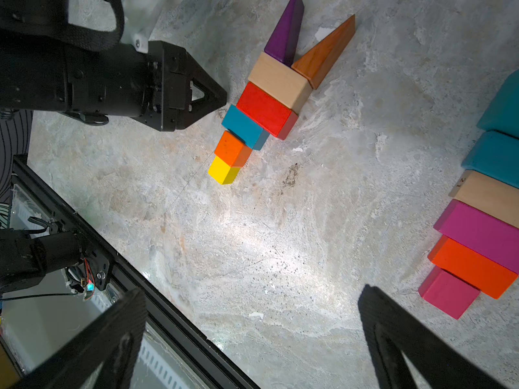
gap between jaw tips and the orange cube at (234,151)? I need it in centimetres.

18

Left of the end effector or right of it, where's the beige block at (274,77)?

right

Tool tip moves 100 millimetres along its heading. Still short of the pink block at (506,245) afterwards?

No.

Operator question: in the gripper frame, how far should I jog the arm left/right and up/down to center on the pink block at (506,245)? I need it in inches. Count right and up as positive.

8, -1

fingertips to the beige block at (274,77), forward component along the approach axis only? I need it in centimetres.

19

